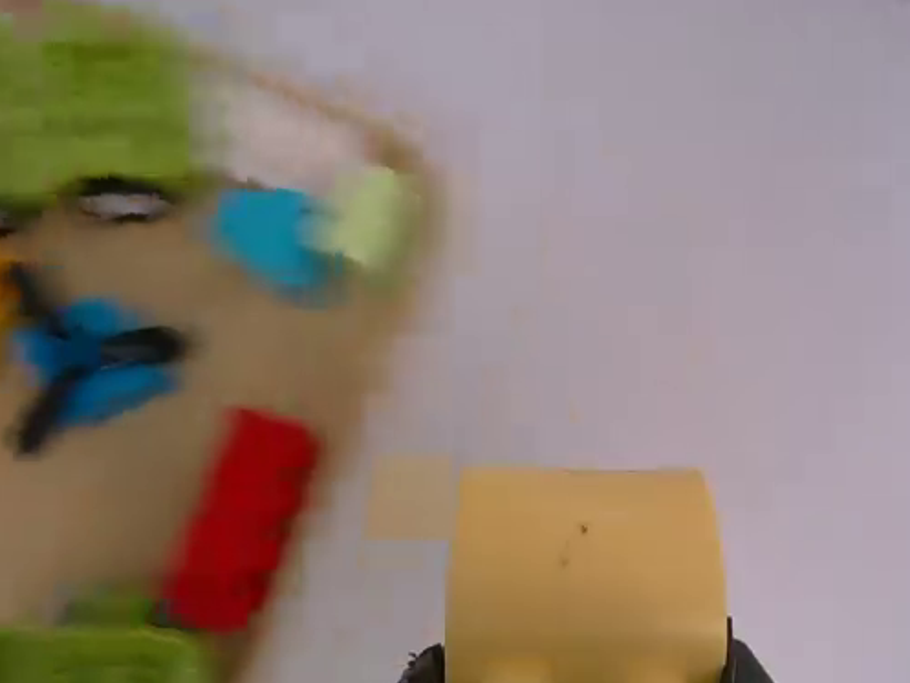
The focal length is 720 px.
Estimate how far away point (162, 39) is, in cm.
24.0
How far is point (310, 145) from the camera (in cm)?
24.5
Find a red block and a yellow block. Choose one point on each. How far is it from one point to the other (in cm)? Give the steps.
Red block: pixel (242, 513), depth: about 21.9 cm
Yellow block: pixel (588, 570), depth: about 8.1 cm
Gap in the image plane: about 10.0 cm
Depth gap = 21.9 - 8.1 = 13.8 cm
Distance = sqrt(gap in the image plane^2 + depth gap^2) = sqrt(10.0^2 + 13.8^2) = 17.0 cm
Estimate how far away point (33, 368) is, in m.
0.233
